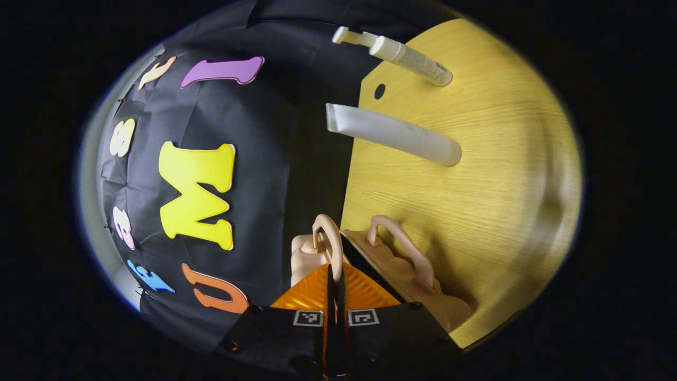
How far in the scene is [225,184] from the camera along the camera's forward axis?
37.5cm

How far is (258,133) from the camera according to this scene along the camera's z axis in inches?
15.10

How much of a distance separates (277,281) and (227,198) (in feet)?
1.098

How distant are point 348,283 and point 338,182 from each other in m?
0.375

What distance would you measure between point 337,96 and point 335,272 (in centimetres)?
50.3

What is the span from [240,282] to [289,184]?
0.419 metres

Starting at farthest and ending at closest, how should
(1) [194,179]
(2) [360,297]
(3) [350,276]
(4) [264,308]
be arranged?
(1) [194,179] → (3) [350,276] → (2) [360,297] → (4) [264,308]

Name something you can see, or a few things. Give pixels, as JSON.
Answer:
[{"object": "pink suitcase", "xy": [412, 275]}, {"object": "pump bottle", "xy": [408, 57]}, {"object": "white tube", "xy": [394, 136]}, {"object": "wooden table", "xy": [503, 175]}]

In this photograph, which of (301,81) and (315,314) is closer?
(315,314)

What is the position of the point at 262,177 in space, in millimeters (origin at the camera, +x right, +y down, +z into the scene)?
(-197, -46, 404)

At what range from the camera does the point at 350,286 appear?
99 millimetres

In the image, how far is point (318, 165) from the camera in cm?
44.2

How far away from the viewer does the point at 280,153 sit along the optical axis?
408 mm

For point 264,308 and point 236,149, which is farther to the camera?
point 236,149

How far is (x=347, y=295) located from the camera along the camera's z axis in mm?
89

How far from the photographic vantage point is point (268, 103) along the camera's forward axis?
0.377m

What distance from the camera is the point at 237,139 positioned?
37.0 centimetres

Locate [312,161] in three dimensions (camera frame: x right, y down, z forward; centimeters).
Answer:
(-6.8, -9.3, 43.6)
